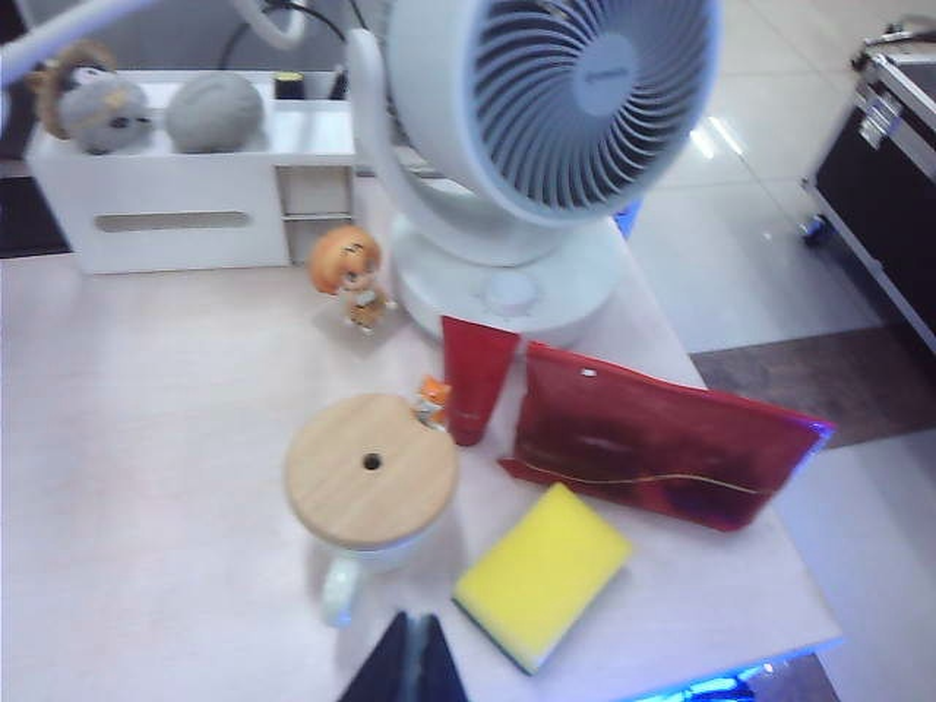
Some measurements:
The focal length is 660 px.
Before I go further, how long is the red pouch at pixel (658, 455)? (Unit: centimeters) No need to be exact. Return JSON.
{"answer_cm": 19}
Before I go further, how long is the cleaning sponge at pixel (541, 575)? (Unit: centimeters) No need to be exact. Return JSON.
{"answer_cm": 11}
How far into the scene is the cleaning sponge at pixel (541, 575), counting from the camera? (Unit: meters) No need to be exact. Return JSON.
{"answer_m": 0.42}
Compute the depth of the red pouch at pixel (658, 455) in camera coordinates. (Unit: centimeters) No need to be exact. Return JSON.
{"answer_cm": 46}
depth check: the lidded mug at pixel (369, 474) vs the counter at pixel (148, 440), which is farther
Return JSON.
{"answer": "counter"}
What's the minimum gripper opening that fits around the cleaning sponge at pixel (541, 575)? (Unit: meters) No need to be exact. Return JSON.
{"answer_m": 0.07}
